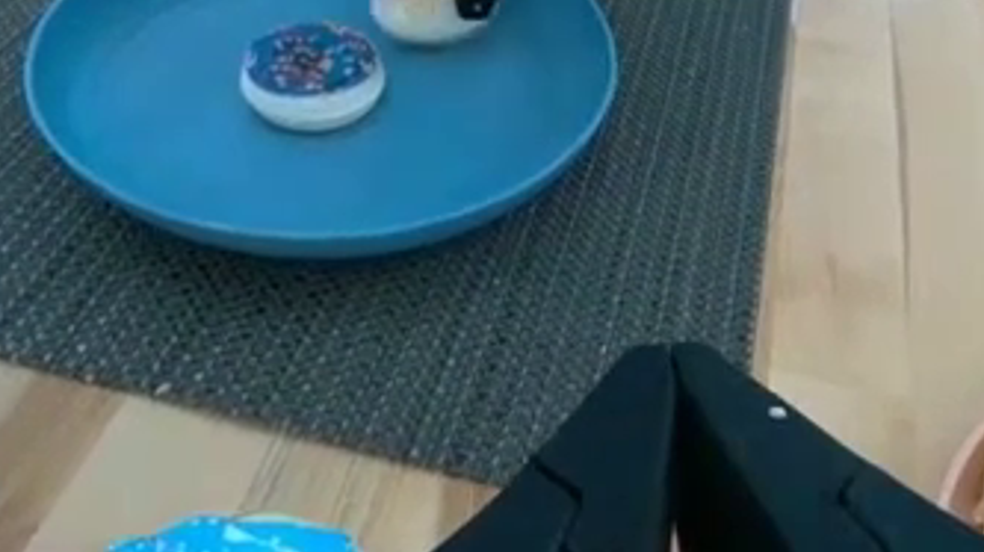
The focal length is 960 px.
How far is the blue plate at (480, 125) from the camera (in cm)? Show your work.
Real size ≈ 20.4 cm
Edge pixels: (25, 81), (613, 81)
Apparent size = 613 − 25 = 588 px
Distance = focal length × real size ÷ apparent size = 960 × 20.4 ÷ 588 = 33.3 cm
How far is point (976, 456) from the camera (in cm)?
25.7
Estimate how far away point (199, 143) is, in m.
0.339
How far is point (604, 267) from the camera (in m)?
0.332
